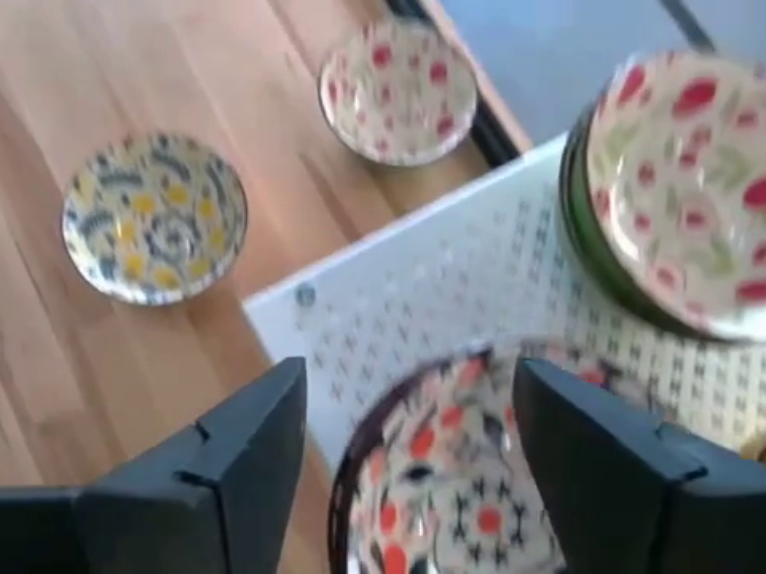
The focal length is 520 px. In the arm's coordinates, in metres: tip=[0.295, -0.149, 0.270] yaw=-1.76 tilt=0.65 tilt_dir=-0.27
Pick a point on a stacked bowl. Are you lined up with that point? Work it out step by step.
Stacked bowl: pixel (710, 182)
Spot straight below the gripper: (372, 407)
Error right in the image: about 0.156 m
Error up in the image: about 0.102 m
Image right, in the arm's axes = (cos(yaw), sin(yaw)) = (cos(-1.76), sin(-1.76)) = (-0.188, -0.982)
Image up, in the arm's axes = (-sin(yaw), cos(yaw)) = (0.982, -0.188)
Move = error right * image right + error up * image up = 0.156 * (-0.188, -0.982) + 0.102 * (0.982, -0.188) = (0.071, -0.172) m
Goal = tip + move = (0.295, -0.149) + (0.071, -0.172) = (0.366, -0.321) m
Distance to move = sqrt(0.071^2 + (-0.172)^2) = 0.186 m
Lined up (within 0.02 m)? 0.186 >= 0.02, so no
